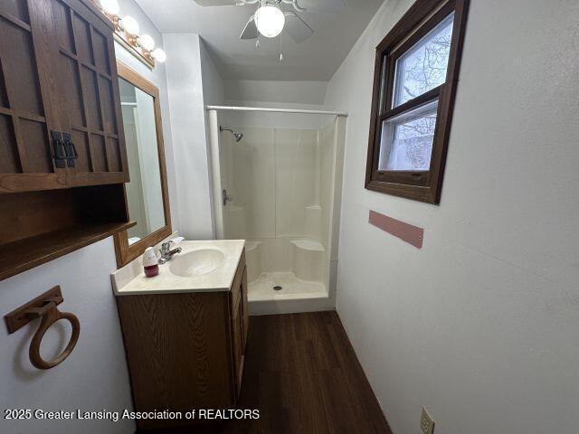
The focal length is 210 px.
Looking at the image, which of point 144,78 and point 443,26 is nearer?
point 443,26

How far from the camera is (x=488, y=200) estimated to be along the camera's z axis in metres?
0.64

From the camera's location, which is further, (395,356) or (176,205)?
(176,205)

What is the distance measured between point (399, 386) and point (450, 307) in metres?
0.63

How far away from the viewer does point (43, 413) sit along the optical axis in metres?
0.66

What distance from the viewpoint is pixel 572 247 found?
0.46 metres

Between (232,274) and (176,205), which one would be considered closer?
(232,274)

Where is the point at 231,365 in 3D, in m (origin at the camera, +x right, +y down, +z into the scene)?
(-0.32, 0.82, 1.15)

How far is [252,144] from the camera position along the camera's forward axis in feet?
8.35

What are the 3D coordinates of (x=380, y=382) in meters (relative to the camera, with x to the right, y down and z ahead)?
(0.56, 1.02, 1.28)

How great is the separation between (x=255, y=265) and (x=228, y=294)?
155cm

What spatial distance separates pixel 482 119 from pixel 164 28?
1.93m

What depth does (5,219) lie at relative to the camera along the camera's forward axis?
25.6 inches

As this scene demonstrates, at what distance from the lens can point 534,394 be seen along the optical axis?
0.54 meters

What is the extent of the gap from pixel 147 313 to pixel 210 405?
0.65 metres

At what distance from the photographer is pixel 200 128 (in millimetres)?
1589

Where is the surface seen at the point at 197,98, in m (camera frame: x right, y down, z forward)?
(-0.69, -0.89, 1.55)

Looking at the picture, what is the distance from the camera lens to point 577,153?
17.8 inches

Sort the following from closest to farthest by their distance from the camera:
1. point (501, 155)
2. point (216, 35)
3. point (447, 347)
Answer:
point (501, 155) → point (447, 347) → point (216, 35)

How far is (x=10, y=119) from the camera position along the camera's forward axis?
45 centimetres

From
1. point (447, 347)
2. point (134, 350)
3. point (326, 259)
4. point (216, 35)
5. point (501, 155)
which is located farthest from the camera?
point (326, 259)

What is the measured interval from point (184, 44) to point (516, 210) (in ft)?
6.77

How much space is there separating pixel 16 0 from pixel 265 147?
217 cm
